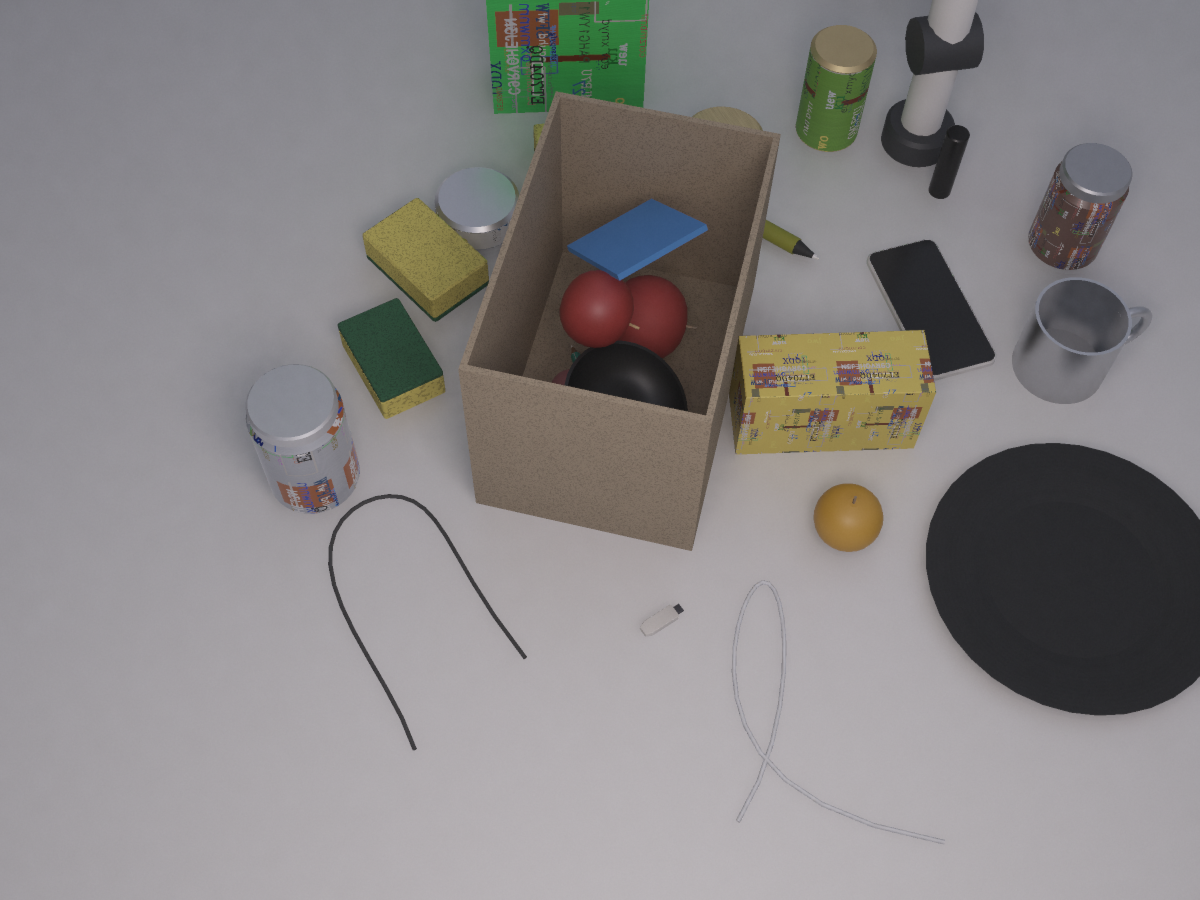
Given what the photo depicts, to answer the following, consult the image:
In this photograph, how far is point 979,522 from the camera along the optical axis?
128.5 centimetres

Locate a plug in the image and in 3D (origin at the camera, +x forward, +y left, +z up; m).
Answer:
[661,620], at (1.235, -0.053, -0.147)

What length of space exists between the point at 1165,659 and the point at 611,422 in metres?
0.521

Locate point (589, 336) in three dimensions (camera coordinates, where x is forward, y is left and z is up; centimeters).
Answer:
(121.9, 0.9, 9.6)

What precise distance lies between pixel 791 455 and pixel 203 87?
757 millimetres

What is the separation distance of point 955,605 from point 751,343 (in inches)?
11.36

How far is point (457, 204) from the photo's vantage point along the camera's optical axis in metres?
1.428

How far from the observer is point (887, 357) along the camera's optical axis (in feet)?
4.151

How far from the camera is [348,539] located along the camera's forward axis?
1.279 meters

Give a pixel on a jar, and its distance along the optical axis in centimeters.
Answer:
[1080,206], 135.5 centimeters

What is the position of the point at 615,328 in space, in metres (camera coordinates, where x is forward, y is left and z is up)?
(1.217, -0.013, 0.103)

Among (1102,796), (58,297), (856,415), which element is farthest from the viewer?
(58,297)

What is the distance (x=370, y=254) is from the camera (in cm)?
142.0

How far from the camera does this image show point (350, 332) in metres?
1.348

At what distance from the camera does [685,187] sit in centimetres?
131.4

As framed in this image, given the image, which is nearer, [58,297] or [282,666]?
[282,666]

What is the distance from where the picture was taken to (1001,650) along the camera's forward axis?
48.08 inches

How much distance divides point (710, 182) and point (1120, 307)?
15.61 inches
